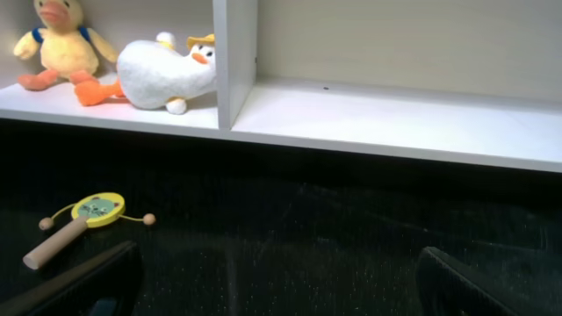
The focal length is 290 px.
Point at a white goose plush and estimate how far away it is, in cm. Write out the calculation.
Location: (167, 75)
Edges: (145, 108), (146, 42)
Span in the image = √((146 - 145)² + (108 - 42)²) = 66 px
Real span ≈ 7.5 cm
Distance = focal length × real span / span in the image = 290 × 7.5 / 66 = 33.0 cm
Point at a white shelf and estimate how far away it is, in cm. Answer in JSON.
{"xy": [234, 61], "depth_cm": 30.4}
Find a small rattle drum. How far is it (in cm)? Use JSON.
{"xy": [83, 219], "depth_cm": 29.3}
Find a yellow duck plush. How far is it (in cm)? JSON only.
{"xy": [60, 44], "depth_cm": 37.5}
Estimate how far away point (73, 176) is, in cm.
37.1
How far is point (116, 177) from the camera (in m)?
0.38
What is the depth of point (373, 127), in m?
0.34
